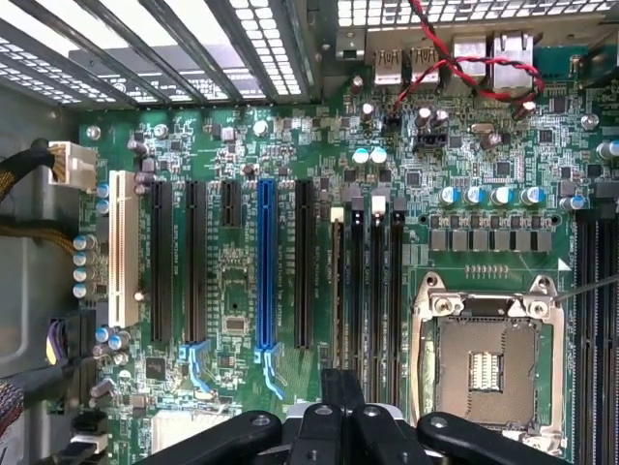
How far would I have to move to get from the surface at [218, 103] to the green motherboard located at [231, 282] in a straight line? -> 101 mm
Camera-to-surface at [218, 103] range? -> 213 mm
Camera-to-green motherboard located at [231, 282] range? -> 215 mm
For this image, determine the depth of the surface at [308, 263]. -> 202 mm
